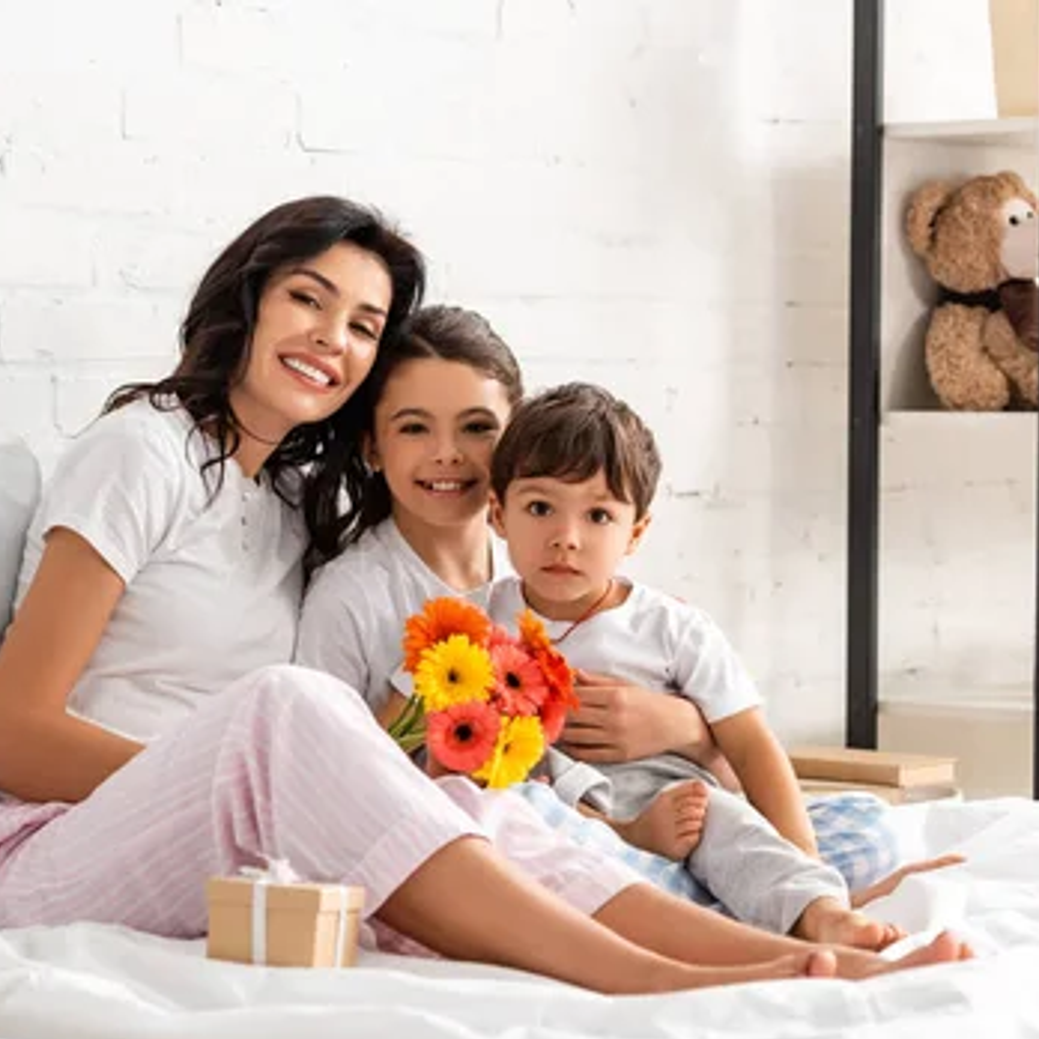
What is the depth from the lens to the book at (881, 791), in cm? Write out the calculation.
Edges: (804, 790), (961, 795)
True span parallel to the image plane: about 19.6 cm
Span in the image = sqrt((961 - 804)^2 + (795 - 790)^2) = 157 px
Focal length: about 2620 px
Distance = focal length * true span / span in the image = 2620 * 19.6 / 157 = 327.1 cm
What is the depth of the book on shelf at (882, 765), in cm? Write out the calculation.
Edges: (791, 761), (955, 775)
True span parallel to the image plane: about 20.8 cm
Span in the image = sqrt((955 - 791)^2 + (775 - 761)^2) = 165 px
Distance = focal length * true span / span in the image = 2620 * 20.8 / 165 = 330.3 cm
